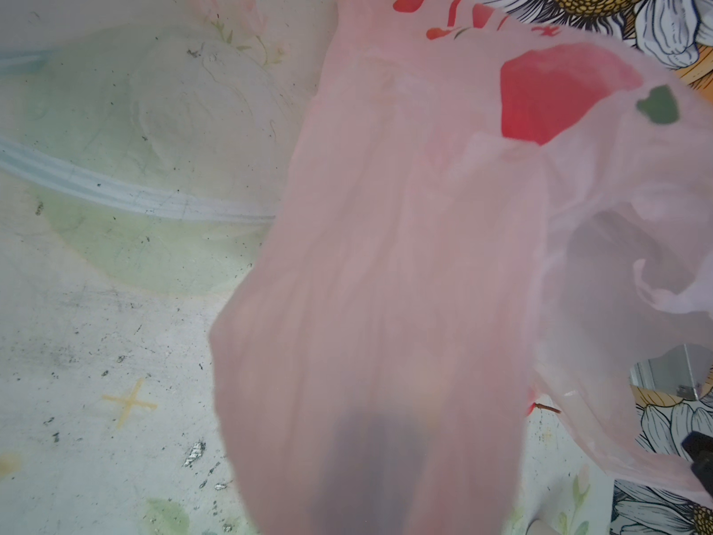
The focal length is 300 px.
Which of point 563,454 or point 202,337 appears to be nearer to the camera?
point 202,337

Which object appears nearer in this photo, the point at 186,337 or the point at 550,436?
the point at 186,337

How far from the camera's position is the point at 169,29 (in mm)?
224

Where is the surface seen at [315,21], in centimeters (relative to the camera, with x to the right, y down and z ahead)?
(-3.9, -22.0, 28.0)

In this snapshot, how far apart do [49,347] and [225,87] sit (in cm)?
21.2

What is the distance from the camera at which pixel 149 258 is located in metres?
0.220

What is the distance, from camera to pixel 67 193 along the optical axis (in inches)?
7.78

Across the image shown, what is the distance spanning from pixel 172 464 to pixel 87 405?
0.231 feet

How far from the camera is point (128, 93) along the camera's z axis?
0.212 meters

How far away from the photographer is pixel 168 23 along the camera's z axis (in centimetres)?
22.4

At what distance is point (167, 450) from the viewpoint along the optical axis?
22.6 centimetres

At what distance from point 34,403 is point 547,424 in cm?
58.6

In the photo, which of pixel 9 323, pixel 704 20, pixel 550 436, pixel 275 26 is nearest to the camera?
pixel 9 323

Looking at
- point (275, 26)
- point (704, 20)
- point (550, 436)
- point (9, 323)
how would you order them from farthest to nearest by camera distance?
1. point (550, 436)
2. point (704, 20)
3. point (275, 26)
4. point (9, 323)

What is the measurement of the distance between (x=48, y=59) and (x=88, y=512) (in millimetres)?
280

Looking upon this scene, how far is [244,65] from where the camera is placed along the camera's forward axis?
0.820 ft

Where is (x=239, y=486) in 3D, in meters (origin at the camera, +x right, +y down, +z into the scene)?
(-0.094, 0.165, 0.249)

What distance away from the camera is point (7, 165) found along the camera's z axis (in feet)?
0.604

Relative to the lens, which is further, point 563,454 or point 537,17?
point 563,454

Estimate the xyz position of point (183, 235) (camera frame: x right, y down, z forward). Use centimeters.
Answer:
(-13.2, -2.3, 23.0)

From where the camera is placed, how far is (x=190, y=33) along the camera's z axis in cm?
23.1

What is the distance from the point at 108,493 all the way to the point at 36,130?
229mm

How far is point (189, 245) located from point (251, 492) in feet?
0.556
